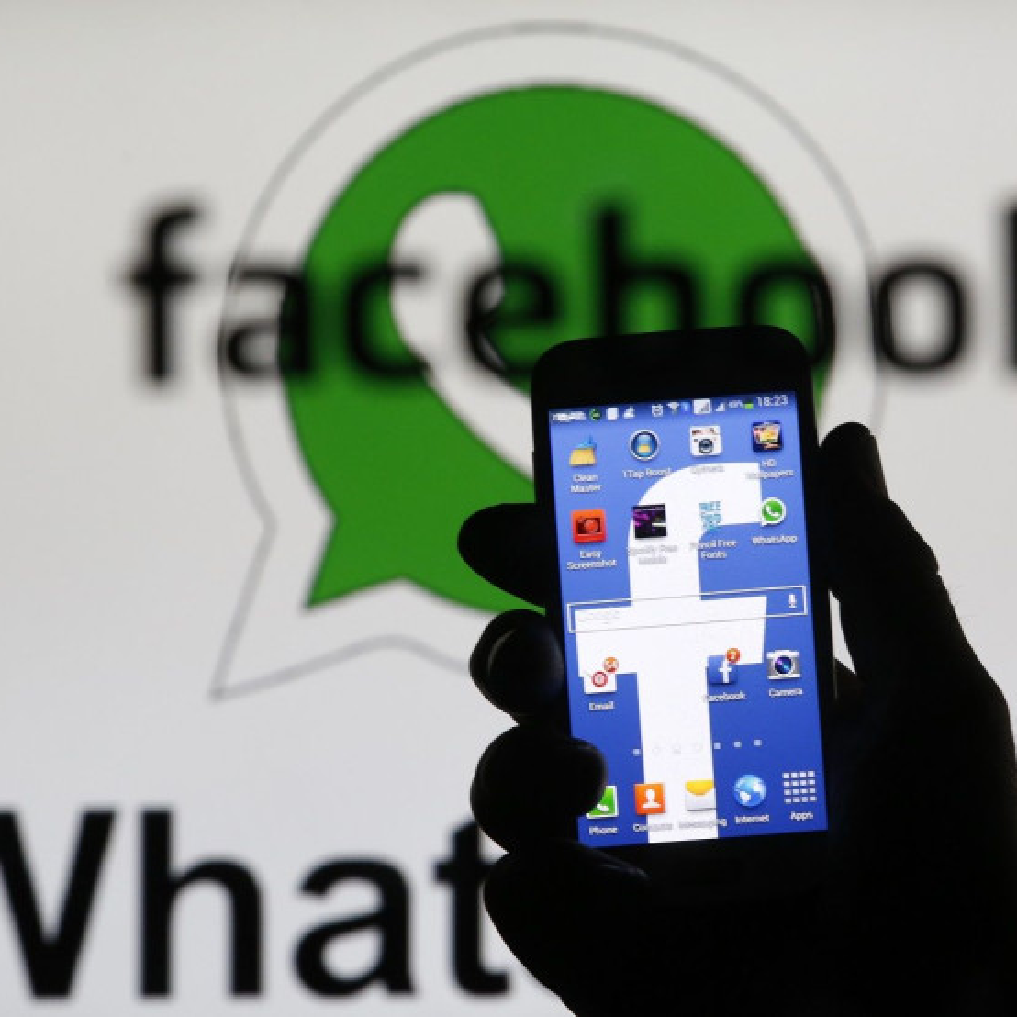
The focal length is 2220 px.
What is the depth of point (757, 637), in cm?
53.7
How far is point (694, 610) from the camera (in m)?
0.54
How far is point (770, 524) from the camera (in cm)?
53.8
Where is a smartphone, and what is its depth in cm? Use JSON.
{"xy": [691, 592], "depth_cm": 53.9}
